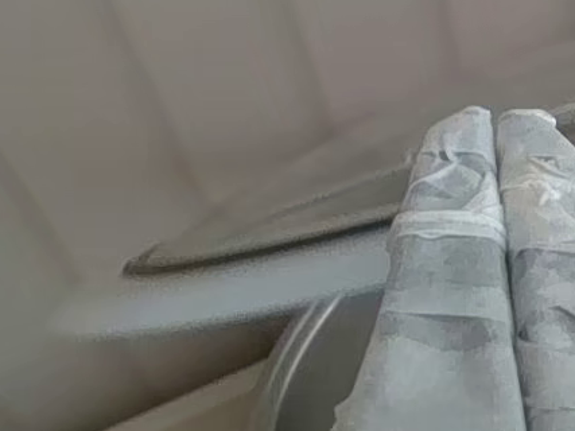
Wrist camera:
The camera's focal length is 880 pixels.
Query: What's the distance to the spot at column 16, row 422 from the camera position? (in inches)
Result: 20.6 in
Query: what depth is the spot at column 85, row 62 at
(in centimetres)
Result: 40.3 cm
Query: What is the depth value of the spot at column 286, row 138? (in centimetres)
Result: 45.7 cm
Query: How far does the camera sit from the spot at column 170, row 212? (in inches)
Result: 18.3 in
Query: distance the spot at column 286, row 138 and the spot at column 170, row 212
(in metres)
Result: 0.070 m
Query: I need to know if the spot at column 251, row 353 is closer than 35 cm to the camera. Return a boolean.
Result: false
